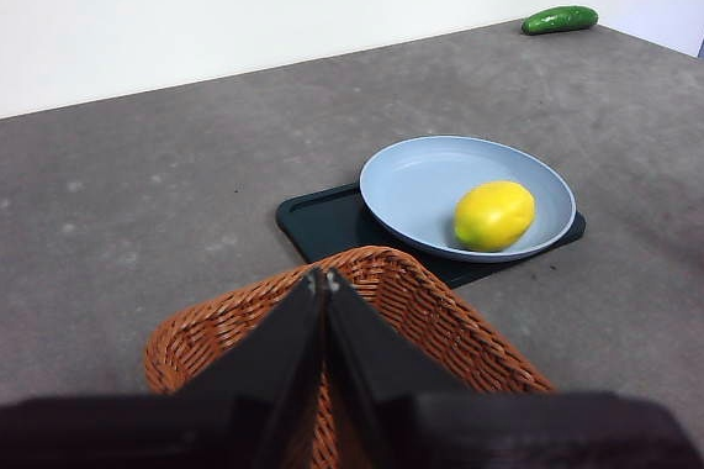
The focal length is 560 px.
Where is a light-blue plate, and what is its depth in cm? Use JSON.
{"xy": [437, 179], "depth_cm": 60.6}
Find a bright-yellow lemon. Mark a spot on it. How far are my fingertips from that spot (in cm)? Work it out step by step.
Where the fingertips would meet: pixel (322, 286), depth ≈ 13.3 cm
Bright-yellow lemon: pixel (495, 216), depth ≈ 48.3 cm
Ahead = object depth - fingertip depth = 48.3 - 13.3 = 35.0 cm
Right of the fingertips ≈ 14.9 cm
Down from the fingertips ≈ 1.0 cm
Straight-line distance = sqrt(ahead^2 + right^2 + down^2) = sqrt(35.0^2 + 14.9^2 + 1.0^2) = 38.1 cm
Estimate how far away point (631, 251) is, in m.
0.521
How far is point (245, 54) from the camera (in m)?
0.835
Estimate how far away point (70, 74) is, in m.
0.722
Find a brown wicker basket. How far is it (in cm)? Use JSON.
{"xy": [412, 302], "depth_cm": 39.4}
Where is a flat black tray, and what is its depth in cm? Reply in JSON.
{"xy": [319, 228], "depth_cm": 53.1}
